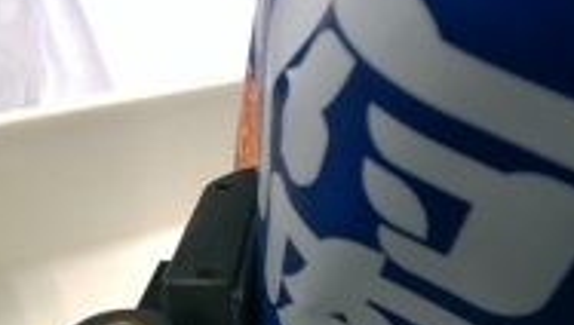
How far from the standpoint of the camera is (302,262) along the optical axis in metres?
0.068

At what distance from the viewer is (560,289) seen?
0.170ft

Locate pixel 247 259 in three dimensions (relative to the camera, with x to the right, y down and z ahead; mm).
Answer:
(-5, 13, 88)

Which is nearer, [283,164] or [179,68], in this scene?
[283,164]

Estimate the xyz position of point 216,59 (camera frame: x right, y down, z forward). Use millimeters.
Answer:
(-40, -59, 386)

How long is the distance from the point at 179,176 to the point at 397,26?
0.231m

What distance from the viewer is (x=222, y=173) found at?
0.284 metres

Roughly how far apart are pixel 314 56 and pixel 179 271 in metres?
0.037

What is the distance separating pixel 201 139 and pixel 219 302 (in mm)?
188

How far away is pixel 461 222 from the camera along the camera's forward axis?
54 mm

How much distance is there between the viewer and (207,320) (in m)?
0.082

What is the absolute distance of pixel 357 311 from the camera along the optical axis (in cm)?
6.4

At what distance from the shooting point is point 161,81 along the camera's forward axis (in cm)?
36.8

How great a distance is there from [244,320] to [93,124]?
0.172 meters

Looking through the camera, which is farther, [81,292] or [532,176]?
[81,292]

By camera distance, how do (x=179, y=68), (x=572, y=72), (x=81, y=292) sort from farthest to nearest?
(x=179, y=68) → (x=81, y=292) → (x=572, y=72)

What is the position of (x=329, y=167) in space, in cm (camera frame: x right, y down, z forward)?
(0.4, 0.0, 6.2)

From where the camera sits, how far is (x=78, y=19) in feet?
1.280

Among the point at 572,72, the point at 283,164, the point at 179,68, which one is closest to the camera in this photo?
the point at 572,72

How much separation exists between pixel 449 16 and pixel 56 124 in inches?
8.08

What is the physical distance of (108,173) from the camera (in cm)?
25.9

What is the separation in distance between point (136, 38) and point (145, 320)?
1.080ft
